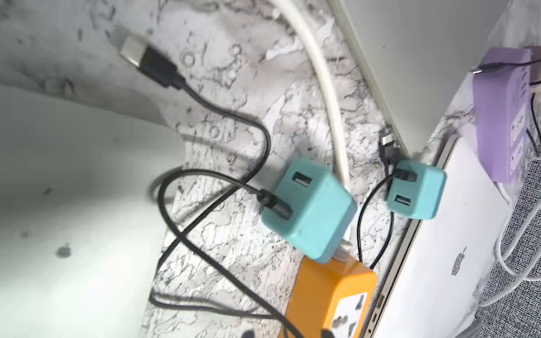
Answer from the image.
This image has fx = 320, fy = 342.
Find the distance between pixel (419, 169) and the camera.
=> The distance from the camera to pixel (419, 169) is 233 millimetres.
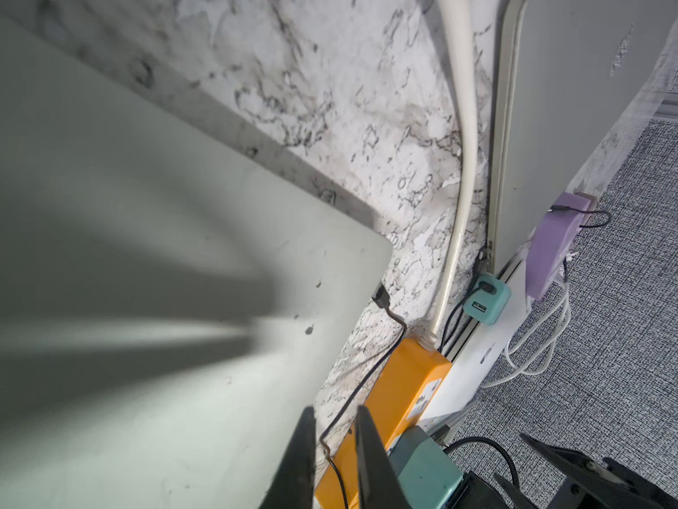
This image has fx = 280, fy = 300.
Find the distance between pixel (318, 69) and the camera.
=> The distance from the camera to pixel (318, 69) is 85 millimetres.
